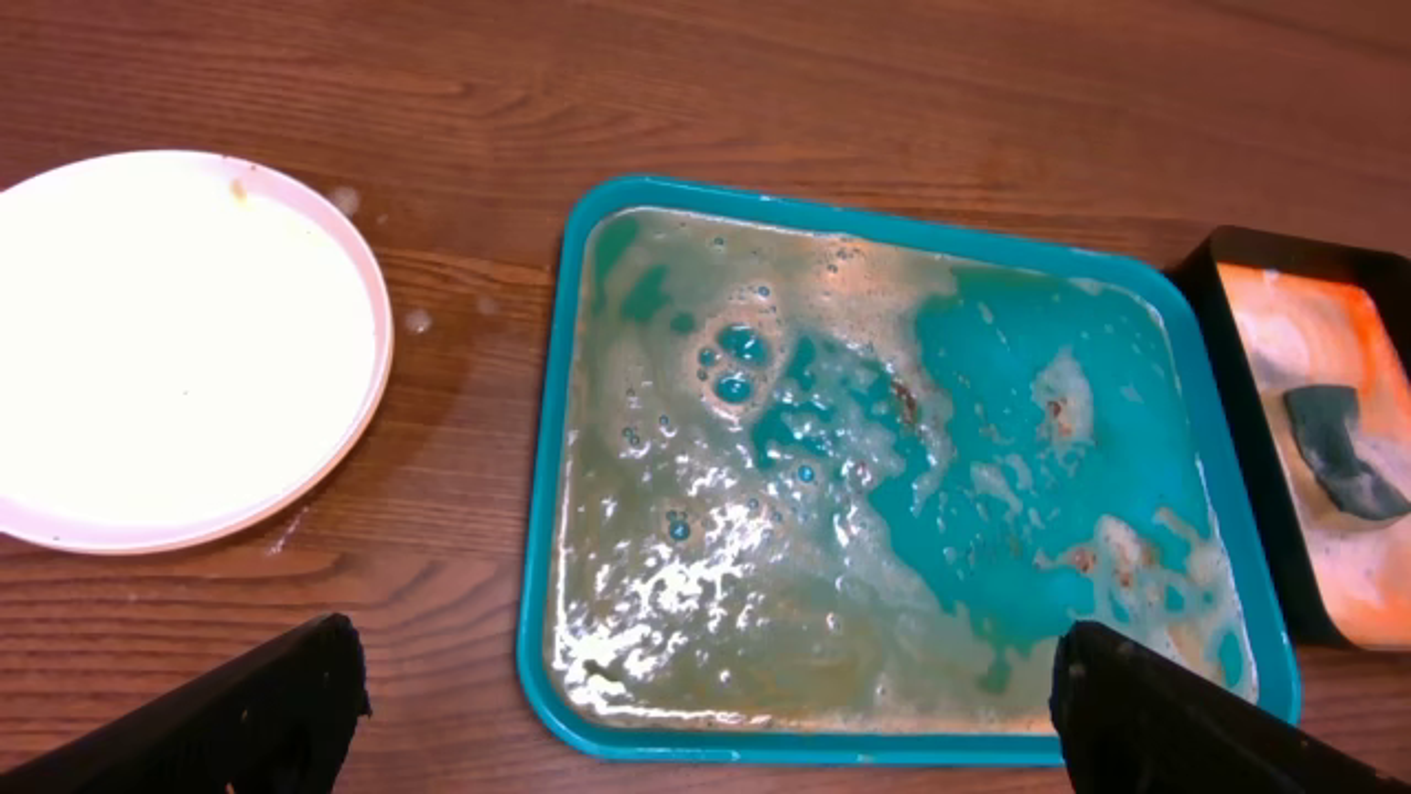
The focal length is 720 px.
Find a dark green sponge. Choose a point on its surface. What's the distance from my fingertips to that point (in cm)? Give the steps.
Where the fingertips would meet: at (700, 652), depth ≈ 9.5 cm
Dark green sponge: at (1345, 420), depth ≈ 44.6 cm
Ahead = object depth - fingertip depth = 44.6 - 9.5 = 35.1 cm
Right of the fingertips ≈ 40.3 cm
Down from the fingertips ≈ -2.1 cm
Distance = √(ahead² + right² + down²) = √(35.1² + 40.3² + (-2.1)²) = 53.5 cm
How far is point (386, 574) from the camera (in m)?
0.316
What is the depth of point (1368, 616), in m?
0.419
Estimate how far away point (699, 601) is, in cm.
34.1
